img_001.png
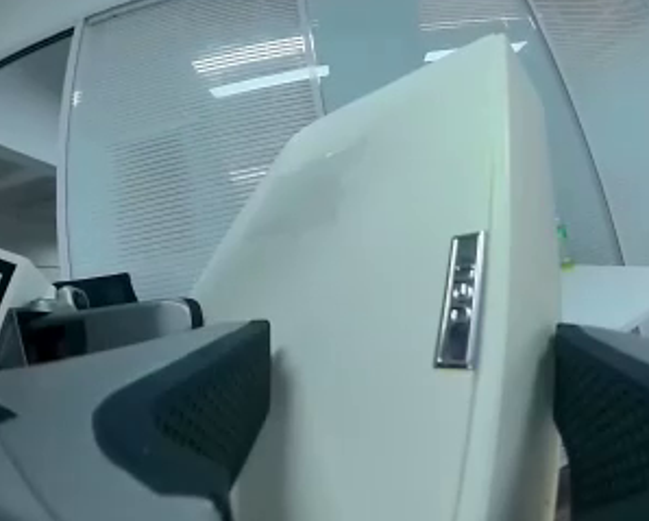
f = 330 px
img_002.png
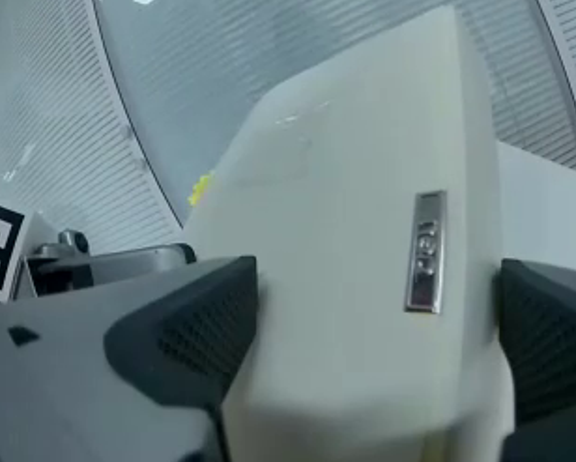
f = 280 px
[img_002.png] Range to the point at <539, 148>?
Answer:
I'd estimate 48.4 centimeters.
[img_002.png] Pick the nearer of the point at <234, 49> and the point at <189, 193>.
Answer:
The point at <234, 49>.
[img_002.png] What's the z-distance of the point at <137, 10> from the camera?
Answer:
60.1 centimeters, roughly.
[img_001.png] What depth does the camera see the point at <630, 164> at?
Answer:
It's about 100.7 centimeters away.
